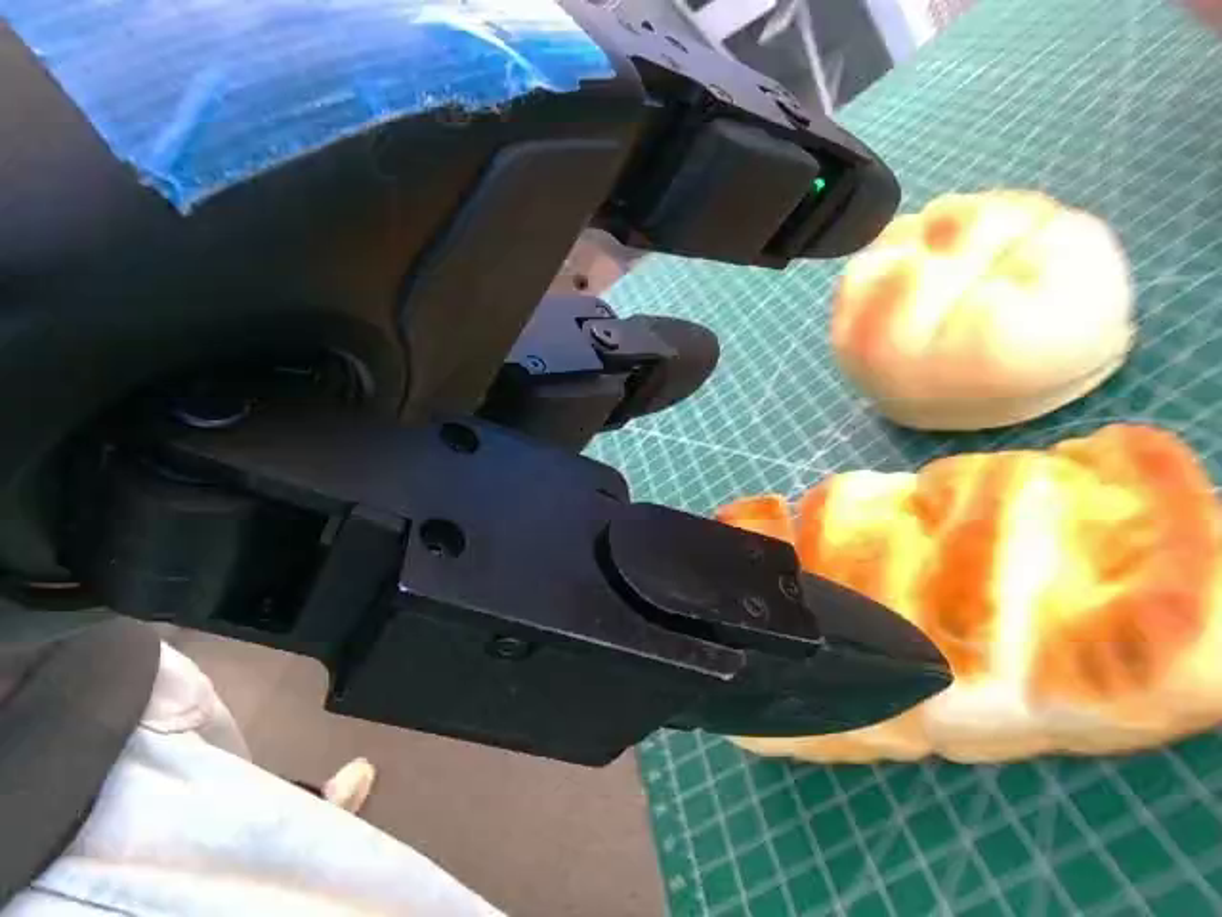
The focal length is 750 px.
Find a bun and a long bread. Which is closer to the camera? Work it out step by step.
Bun: pixel (982, 306), depth ≈ 19.4 cm
Long bread: pixel (1012, 574), depth ≈ 13.4 cm
Depths: 13.4 < 19.4
Closer: long bread
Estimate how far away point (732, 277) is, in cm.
37.6
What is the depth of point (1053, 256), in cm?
19.3
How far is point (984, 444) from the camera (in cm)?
20.8
